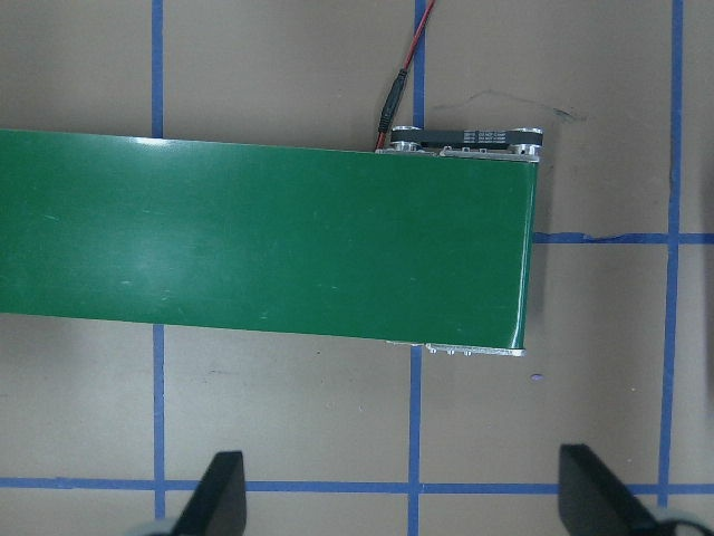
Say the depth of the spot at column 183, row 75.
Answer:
47.3cm
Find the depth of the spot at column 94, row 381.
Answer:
48.9cm
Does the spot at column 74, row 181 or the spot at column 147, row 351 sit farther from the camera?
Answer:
the spot at column 147, row 351
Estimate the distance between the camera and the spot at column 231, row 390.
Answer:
48.8cm
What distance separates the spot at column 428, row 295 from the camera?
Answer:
41.4cm
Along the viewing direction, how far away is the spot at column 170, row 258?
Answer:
41.5cm
